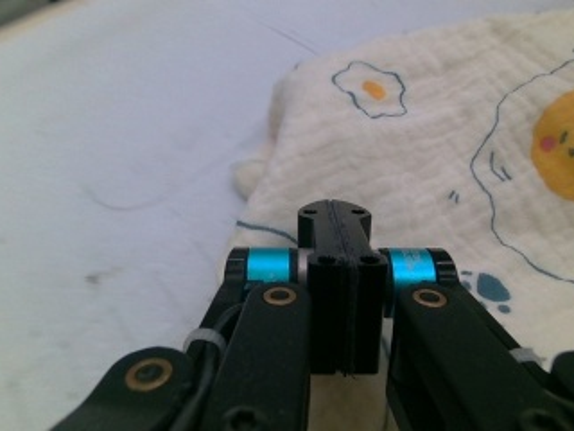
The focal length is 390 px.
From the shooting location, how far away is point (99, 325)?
144mm

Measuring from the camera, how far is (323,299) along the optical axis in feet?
0.27

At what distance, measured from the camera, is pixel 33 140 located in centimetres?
21.4

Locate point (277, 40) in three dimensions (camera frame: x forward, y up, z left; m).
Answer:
(0.238, 0.107, 0.006)

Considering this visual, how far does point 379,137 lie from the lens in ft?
0.55

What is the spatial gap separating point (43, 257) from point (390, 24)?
0.22 m

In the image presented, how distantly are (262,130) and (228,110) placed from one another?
2.6 centimetres

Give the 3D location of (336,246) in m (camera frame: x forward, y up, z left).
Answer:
(0.088, -0.007, -0.011)

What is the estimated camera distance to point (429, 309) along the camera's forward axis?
6.9 cm

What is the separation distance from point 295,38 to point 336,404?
0.684 feet

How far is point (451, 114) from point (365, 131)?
0.125 ft

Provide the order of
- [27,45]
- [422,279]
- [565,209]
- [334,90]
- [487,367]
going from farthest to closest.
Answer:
[27,45] → [334,90] → [565,209] → [422,279] → [487,367]

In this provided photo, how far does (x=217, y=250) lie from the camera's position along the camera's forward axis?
0.510 ft

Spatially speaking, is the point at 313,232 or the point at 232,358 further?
the point at 313,232

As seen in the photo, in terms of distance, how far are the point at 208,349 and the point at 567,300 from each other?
122 millimetres

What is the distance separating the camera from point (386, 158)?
162mm

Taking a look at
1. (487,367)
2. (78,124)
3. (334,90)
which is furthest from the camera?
(78,124)

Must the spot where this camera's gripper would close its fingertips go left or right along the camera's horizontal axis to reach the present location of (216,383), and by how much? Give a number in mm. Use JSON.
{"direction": "left", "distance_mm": 21}

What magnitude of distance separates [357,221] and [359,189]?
56mm

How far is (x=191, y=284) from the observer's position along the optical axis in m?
0.15

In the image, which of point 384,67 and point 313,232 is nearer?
point 313,232

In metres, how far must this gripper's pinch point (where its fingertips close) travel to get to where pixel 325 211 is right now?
0.009

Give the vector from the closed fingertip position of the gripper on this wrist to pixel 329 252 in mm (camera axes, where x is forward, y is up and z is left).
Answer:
(-27, -1, 2)

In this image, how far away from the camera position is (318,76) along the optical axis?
0.614 ft

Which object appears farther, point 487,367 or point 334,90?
point 334,90

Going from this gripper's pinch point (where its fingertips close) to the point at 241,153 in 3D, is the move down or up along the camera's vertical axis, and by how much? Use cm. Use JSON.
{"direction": "up", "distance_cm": 3.7}

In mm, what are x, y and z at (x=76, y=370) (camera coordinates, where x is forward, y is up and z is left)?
(136, -54, 73)
